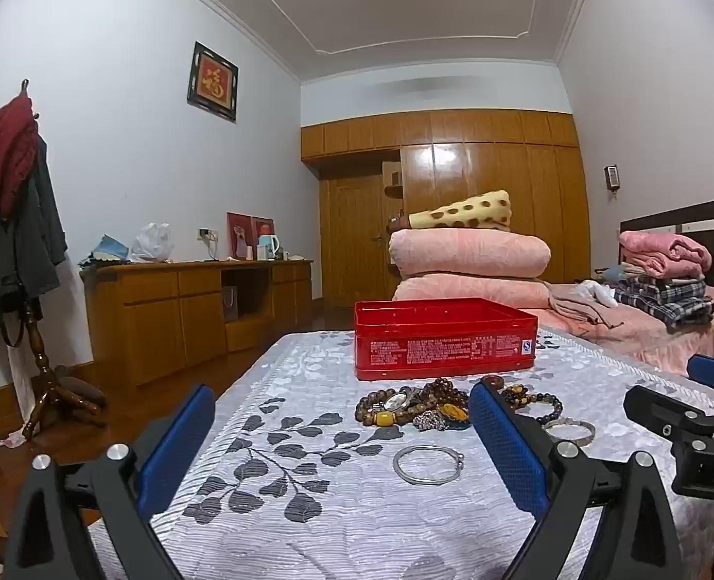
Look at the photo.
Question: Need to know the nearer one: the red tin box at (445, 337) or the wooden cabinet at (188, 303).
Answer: The red tin box.

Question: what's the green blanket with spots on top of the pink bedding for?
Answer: the spotted blanket on top is actually yellow with brown spots, not green, and the photo doesn't show what it's for.

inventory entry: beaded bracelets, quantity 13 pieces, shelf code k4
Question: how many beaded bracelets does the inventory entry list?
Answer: the entry lists 13 pieces.

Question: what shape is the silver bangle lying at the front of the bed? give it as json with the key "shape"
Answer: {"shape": "ring"}

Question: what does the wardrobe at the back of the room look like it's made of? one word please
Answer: wood

